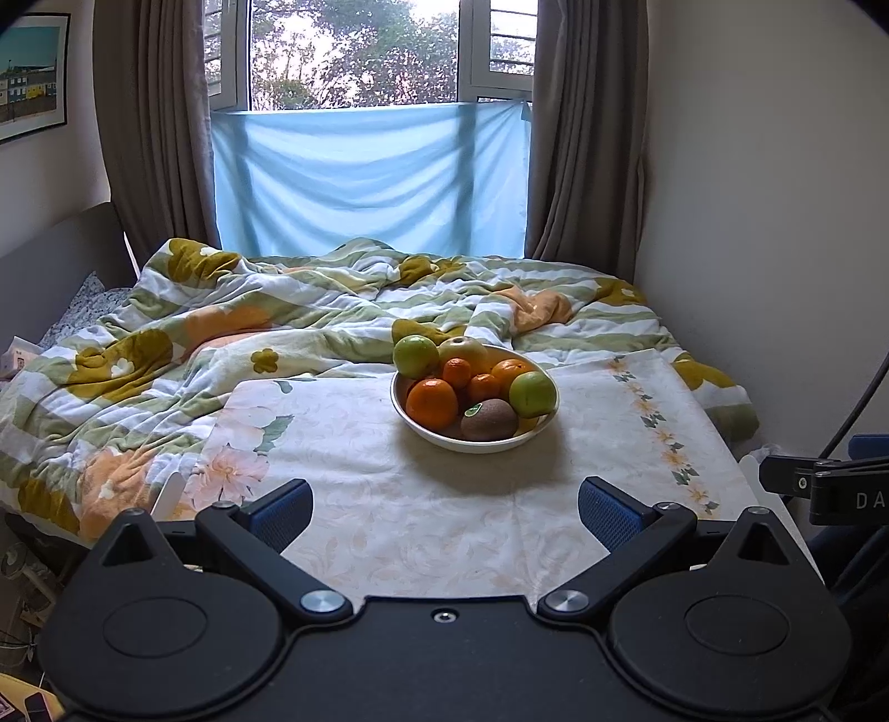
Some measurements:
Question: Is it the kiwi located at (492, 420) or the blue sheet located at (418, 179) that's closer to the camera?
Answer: The kiwi.

